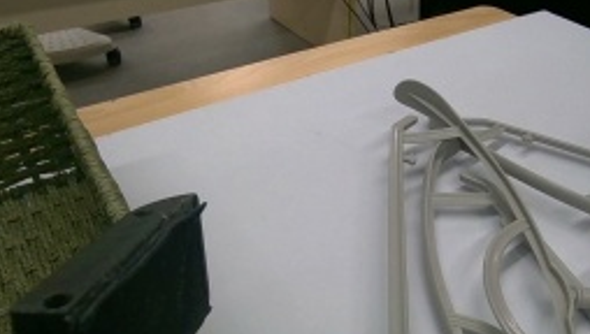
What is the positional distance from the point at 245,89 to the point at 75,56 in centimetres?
143.7

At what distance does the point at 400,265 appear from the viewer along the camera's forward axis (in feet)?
1.037

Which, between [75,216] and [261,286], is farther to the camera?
[75,216]

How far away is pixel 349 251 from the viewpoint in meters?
0.331

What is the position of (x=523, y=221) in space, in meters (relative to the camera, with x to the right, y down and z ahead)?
(0.152, 0.036, 0.316)

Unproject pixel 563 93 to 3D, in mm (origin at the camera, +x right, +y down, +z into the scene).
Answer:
(280, -77, 494)

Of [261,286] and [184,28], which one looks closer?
[261,286]

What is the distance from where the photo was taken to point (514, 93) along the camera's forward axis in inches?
19.56

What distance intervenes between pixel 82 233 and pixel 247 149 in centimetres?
14.0

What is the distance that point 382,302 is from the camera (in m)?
0.296

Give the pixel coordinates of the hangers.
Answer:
[461, 258]

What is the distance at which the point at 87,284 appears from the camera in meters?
0.069

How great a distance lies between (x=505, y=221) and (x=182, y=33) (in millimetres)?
1921

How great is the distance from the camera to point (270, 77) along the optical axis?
55.8 cm

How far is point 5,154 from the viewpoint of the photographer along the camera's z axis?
371mm

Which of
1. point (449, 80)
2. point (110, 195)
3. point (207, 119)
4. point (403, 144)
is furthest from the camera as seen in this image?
point (449, 80)

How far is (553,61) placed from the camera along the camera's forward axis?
1.815 feet

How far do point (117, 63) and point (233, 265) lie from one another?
171.9 centimetres
